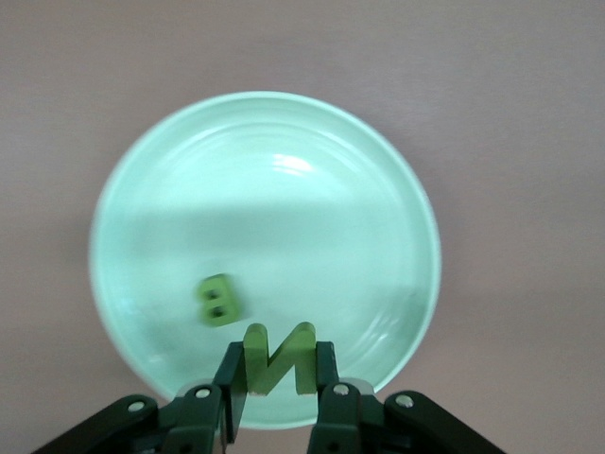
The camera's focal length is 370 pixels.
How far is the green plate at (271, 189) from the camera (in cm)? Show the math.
Actual span ≈ 19.5 cm
Edges: (91, 250), (438, 234)
Span in the image = √((438 - 91)² + (250 - 234)²) = 347 px
Distance from the camera = focal length × actual span / span in the image = 370 × 19.5 / 347 = 20.8 cm
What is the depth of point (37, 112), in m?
0.221
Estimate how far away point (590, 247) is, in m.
0.223
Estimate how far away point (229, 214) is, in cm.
22.4
